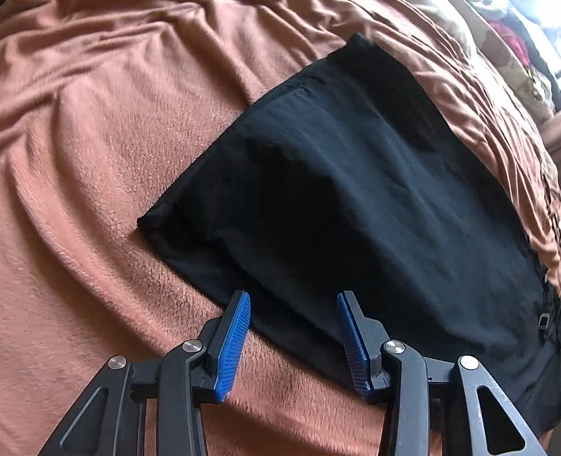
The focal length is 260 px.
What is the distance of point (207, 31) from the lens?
6.32 inches

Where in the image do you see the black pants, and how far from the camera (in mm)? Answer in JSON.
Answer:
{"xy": [355, 199], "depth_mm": 142}

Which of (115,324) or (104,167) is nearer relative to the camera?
(115,324)

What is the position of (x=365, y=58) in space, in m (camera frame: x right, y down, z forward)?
(0.075, -0.153, 0.187)

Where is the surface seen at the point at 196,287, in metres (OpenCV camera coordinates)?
(-0.038, 0.026, 0.109)

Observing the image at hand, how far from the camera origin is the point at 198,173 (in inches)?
4.84

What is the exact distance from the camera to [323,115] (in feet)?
0.53

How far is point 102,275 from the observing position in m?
0.09

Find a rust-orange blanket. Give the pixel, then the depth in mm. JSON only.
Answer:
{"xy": [91, 134], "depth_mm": 110}

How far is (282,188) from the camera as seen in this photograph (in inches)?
5.21

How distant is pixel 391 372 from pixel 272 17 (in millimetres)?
286

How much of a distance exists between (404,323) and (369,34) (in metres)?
0.30

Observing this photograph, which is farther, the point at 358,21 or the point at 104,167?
the point at 358,21

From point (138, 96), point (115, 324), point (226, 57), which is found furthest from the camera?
point (226, 57)

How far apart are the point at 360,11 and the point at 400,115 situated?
174 millimetres

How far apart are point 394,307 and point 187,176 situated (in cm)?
13.7

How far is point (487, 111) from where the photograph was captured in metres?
0.33

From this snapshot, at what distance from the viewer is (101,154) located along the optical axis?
0.361 feet

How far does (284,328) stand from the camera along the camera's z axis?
0.385ft
